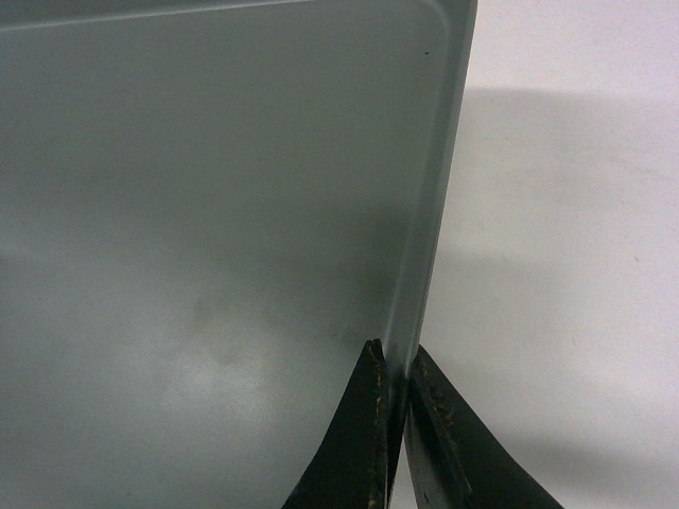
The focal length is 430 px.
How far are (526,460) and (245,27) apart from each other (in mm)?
194

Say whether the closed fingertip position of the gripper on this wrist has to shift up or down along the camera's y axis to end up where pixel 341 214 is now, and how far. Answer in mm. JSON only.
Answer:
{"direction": "up", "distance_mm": 37}

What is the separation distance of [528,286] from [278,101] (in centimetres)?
12.2

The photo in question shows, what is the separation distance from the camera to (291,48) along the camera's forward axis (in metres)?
0.151

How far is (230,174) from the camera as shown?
138 mm

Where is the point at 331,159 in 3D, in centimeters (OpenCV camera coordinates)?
(-0.5, -3.1, 13.0)

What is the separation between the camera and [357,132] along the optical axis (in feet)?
0.430

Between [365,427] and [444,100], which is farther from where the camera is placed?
[444,100]

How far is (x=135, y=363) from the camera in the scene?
0.398 ft

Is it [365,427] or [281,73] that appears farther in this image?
[281,73]

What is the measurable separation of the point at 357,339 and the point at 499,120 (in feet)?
0.500

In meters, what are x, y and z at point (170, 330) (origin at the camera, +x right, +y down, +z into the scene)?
(-0.051, 0.019, 0.122)

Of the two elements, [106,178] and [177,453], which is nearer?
[177,453]

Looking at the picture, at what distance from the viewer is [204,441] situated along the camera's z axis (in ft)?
0.360

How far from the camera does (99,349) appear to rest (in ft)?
0.415

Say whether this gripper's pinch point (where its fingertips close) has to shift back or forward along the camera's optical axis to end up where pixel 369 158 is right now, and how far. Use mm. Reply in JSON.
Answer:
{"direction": "forward", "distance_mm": 25}

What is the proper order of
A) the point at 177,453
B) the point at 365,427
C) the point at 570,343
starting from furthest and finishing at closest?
the point at 570,343
the point at 177,453
the point at 365,427

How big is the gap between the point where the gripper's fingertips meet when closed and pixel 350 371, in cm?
1.1

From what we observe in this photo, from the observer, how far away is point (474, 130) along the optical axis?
21.0 centimetres

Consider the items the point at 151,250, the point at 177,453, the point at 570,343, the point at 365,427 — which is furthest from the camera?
the point at 570,343

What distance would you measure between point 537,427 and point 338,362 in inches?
3.69

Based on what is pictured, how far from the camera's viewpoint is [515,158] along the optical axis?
0.199 metres

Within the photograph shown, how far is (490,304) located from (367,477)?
128 millimetres

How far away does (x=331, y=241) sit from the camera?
0.392ft

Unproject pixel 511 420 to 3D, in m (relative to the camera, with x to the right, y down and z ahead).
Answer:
(0.061, 0.059, 0.160)

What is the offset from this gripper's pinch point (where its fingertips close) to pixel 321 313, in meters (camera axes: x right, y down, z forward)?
(-0.016, -0.010, 0.012)

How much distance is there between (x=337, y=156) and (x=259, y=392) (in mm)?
71
